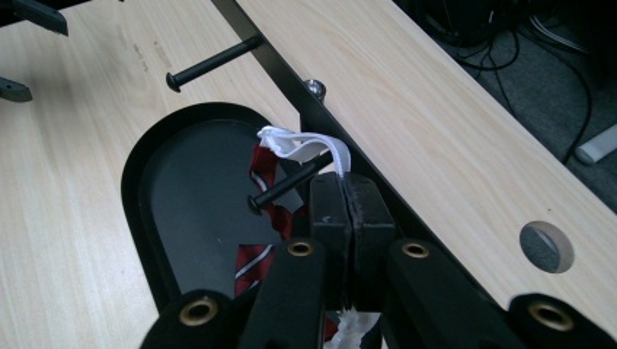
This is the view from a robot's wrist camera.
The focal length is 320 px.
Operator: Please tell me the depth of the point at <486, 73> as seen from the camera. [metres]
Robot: Maybe 1.270 metres.
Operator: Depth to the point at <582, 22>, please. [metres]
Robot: Roughly 1.348 metres from the viewpoint.
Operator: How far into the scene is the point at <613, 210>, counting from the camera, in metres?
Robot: Depth: 1.027 metres.
